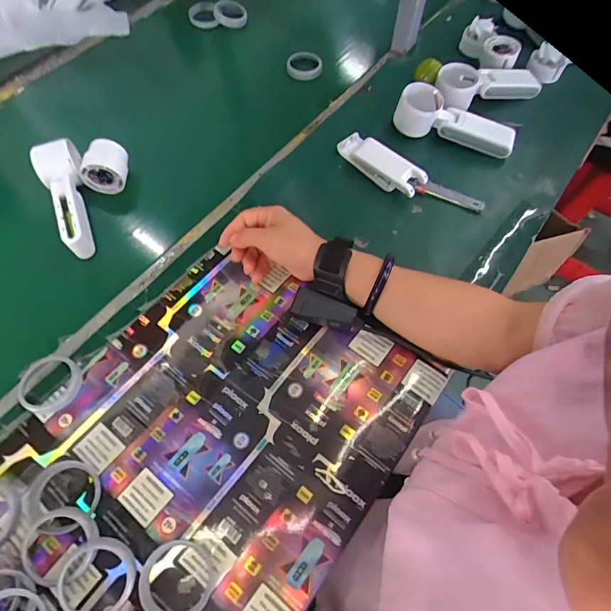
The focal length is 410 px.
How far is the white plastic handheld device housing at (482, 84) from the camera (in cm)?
59.1
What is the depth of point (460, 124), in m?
0.553
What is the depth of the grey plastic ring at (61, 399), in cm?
41.6
